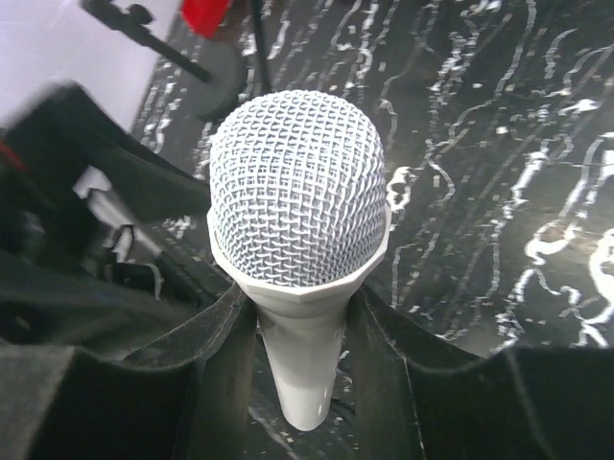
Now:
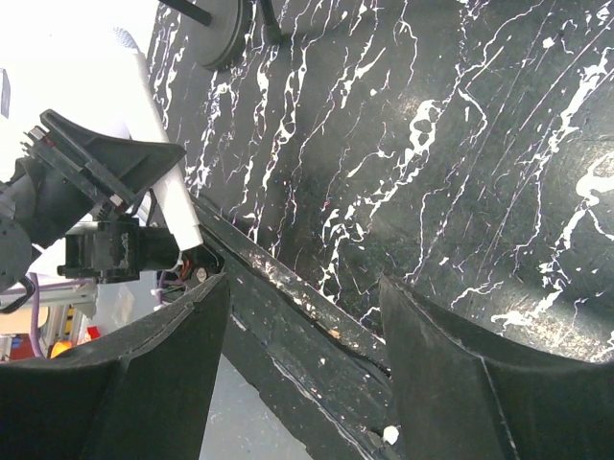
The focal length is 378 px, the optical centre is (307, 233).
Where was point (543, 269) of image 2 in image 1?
[500, 319]
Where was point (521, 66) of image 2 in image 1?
[480, 146]
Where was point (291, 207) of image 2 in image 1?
hidden
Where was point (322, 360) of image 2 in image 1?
hidden
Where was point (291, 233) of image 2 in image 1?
hidden
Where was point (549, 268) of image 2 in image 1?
[505, 318]
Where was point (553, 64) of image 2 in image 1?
[505, 147]
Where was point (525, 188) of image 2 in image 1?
[484, 247]
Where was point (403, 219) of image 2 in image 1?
[379, 269]
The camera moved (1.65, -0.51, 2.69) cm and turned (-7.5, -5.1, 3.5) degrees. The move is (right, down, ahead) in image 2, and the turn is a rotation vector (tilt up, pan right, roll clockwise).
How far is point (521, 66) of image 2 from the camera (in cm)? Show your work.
In image 1: (480, 146)
Lens distortion: small
Corrected for the turn = (480, 146) rotated by (7.5, 5.1, -3.5) degrees = (523, 74)
Parallax in y = 74 - 66 = 8 px, too small to triangulate
Depth: about 26.2 cm
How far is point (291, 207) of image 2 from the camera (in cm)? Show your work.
In image 1: hidden, so can't triangulate
Depth: about 40.7 cm
